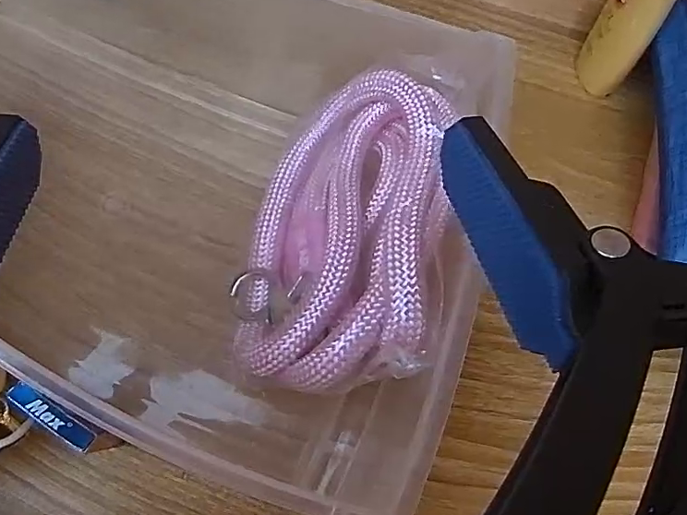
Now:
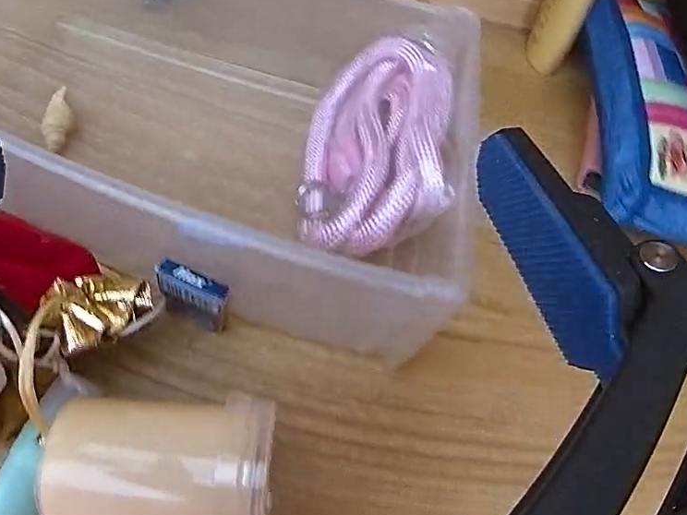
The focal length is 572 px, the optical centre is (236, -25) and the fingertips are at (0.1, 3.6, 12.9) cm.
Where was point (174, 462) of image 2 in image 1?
out of view
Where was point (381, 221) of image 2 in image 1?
[335, 353]
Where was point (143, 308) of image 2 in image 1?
[0, 431]
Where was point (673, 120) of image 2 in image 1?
out of view
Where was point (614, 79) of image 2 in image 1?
out of view
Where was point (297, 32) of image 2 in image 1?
[274, 43]
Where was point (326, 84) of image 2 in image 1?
[299, 124]
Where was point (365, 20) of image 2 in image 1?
[355, 39]
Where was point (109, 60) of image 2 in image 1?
[41, 64]
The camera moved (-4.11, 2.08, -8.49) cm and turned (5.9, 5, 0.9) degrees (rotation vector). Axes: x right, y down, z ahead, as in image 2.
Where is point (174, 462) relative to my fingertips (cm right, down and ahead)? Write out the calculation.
Same point in image 1: out of view, so can't triangulate
Depth: about 11.7 cm
Right of the camera: about -1.8 cm
Down from the camera: about 13.8 cm
From the fingertips = (right, down, depth) - fingertips = (-1.8, 13.8, 11.7) - (0.1, 3.6, 12.9) = (-1.9, 10.2, -1.2) cm
Between the fingers? no
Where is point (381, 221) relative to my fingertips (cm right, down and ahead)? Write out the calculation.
Same point in image 1: (335, 353)
Lens distortion: too large to triangulate
Depth: about 20.7 cm
Right of the camera: about 5.8 cm
Down from the camera: about 9.8 cm
From the fingertips = (right, down, depth) - fingertips = (5.8, 9.8, 20.7) - (0.1, 3.6, 12.9) = (5.7, 6.2, 7.8) cm
Between the fingers? no
